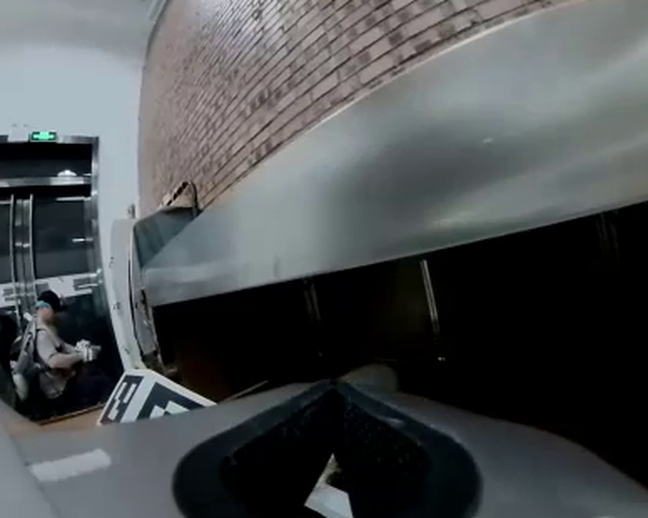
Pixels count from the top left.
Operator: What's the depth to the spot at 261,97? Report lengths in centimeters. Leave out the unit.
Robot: 96.9
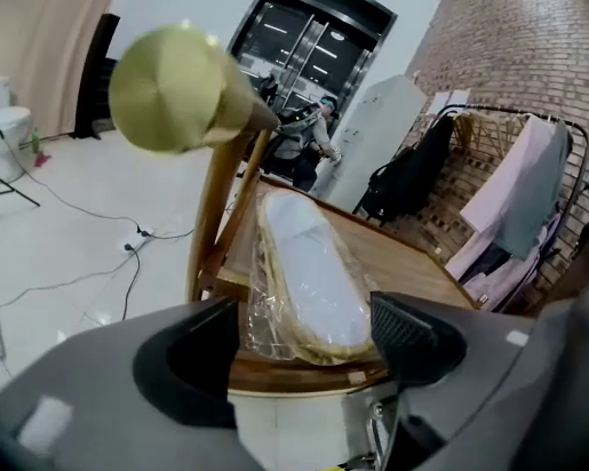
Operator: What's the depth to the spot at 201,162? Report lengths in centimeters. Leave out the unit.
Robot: 187.5
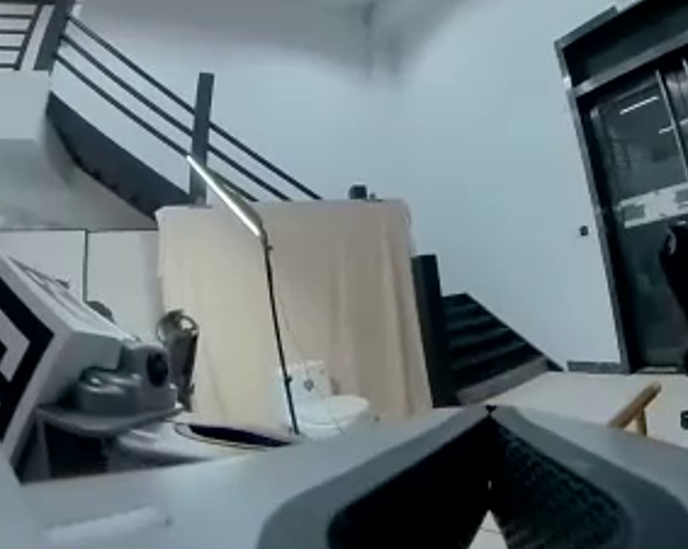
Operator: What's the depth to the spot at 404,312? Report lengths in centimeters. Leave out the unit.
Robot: 290.7
